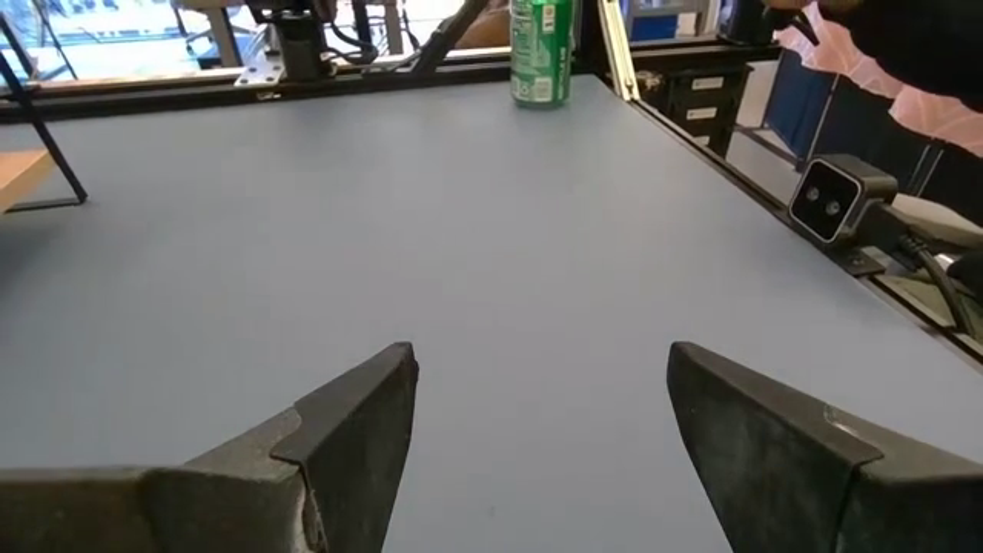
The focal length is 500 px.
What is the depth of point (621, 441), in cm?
22.0
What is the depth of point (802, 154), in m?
2.41
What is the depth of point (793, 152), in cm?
249.1
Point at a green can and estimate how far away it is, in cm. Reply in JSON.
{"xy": [555, 40], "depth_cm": 50.8}
